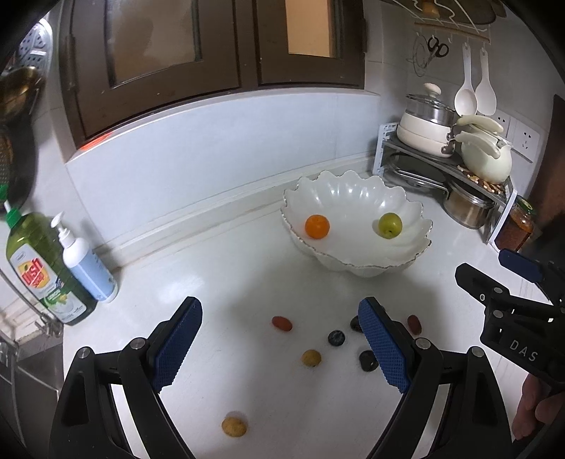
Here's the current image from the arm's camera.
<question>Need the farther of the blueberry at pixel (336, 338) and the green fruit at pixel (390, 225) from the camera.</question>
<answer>green fruit</answer>
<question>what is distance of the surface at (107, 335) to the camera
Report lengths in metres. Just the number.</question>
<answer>0.256</answer>
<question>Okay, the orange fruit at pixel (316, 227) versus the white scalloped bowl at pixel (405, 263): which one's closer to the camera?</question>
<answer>white scalloped bowl</answer>
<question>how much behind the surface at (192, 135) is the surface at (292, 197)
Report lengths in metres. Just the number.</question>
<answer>0.083</answer>
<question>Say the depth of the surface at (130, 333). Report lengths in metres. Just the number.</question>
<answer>0.265</answer>
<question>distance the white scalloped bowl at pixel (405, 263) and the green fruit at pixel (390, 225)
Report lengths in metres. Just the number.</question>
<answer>0.130</answer>
